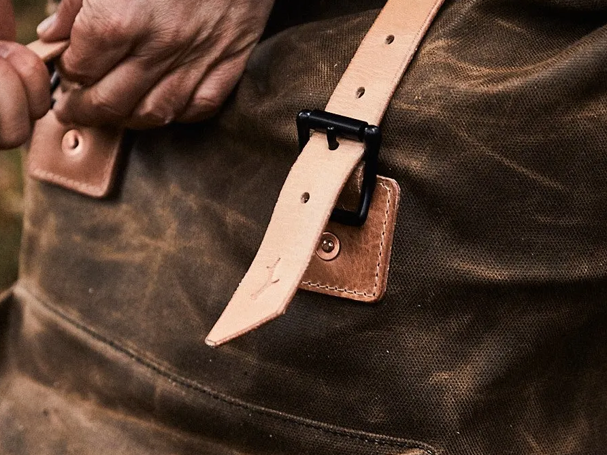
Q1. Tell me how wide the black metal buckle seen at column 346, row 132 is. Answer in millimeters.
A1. 41 millimeters

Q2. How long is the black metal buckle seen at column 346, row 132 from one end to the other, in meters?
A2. 0.058 meters

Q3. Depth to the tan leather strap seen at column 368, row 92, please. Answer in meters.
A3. 1.018 meters

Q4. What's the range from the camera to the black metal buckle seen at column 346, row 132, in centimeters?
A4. 101.3 centimeters

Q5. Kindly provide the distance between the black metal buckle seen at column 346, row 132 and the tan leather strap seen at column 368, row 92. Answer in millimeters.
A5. 24 millimeters

